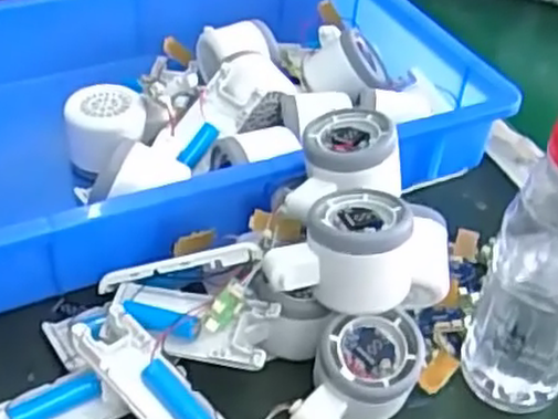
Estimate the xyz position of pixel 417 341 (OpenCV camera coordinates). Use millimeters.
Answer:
(77, 73, 442)

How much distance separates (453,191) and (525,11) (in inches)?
14.35

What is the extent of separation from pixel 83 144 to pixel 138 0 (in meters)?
0.170

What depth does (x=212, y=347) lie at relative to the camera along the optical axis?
18.37 inches

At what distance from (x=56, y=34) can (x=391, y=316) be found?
403 mm

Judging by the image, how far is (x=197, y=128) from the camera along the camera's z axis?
590 mm

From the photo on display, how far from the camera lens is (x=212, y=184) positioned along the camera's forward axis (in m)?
0.505

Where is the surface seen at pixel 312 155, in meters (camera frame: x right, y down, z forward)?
(0.020, -0.033, 0.485)

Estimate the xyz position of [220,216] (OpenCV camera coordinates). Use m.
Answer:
(-0.038, 0.004, 0.527)

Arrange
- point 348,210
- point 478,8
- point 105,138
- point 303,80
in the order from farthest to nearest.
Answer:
1. point 478,8
2. point 303,80
3. point 105,138
4. point 348,210

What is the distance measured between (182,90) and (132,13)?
0.419ft

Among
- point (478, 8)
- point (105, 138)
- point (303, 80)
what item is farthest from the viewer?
point (478, 8)

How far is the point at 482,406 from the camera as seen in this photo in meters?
0.485

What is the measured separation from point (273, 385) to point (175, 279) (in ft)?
0.294

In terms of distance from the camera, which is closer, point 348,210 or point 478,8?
point 348,210

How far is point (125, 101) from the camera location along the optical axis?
59.5cm

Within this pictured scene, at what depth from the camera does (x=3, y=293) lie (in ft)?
1.629

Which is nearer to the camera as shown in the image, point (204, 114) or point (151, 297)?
point (151, 297)

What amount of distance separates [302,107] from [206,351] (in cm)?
22.6

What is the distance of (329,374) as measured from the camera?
0.441 meters

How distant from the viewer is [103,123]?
1.889ft

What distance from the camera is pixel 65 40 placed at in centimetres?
69.3

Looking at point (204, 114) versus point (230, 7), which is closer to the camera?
point (204, 114)
